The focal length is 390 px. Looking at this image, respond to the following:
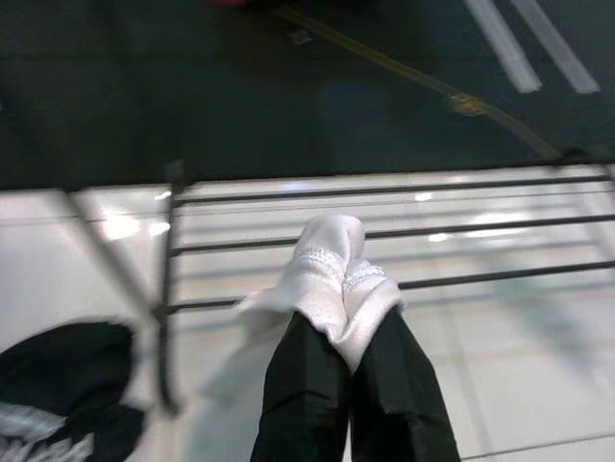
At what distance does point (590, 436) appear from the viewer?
0.71 metres

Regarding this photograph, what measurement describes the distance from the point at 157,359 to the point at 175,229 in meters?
0.23

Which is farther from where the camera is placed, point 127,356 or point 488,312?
point 488,312

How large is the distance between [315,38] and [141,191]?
71.9 cm

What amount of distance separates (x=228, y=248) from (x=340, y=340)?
2.096 ft

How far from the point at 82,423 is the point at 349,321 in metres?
0.71

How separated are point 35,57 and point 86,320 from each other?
777 mm

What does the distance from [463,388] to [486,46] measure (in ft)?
3.60

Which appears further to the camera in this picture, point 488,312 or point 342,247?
point 488,312

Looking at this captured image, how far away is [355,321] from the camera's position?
0.241ft

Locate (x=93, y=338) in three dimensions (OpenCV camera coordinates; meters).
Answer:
(-0.376, 0.183, 0.666)

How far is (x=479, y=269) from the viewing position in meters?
0.86

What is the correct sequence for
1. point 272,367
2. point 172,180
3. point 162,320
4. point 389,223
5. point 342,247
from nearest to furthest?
point 272,367
point 342,247
point 162,320
point 172,180
point 389,223

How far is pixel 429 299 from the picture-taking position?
2.668ft

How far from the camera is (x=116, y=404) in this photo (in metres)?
0.63

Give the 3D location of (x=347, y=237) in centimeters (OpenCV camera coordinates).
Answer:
(1.0, 0.2, 11.0)

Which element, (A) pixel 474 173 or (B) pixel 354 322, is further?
(A) pixel 474 173

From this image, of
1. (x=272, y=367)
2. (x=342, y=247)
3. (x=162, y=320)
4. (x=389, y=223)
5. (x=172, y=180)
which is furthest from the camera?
(x=389, y=223)

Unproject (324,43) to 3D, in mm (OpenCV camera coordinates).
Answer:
(38, -579, 1195)

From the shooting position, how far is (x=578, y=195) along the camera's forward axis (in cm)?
100.8

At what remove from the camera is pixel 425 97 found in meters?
1.12

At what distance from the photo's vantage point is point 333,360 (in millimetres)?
68

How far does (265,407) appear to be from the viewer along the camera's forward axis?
67mm
